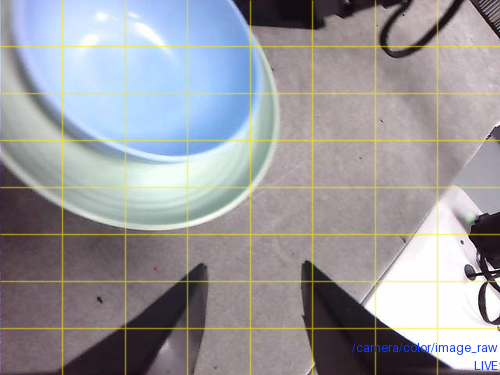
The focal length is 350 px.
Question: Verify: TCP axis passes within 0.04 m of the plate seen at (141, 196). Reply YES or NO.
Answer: NO

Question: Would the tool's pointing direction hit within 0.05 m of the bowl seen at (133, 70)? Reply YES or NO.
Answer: NO

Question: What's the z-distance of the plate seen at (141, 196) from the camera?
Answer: 0.223 m

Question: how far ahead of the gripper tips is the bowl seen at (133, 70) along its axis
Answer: 0.160 m

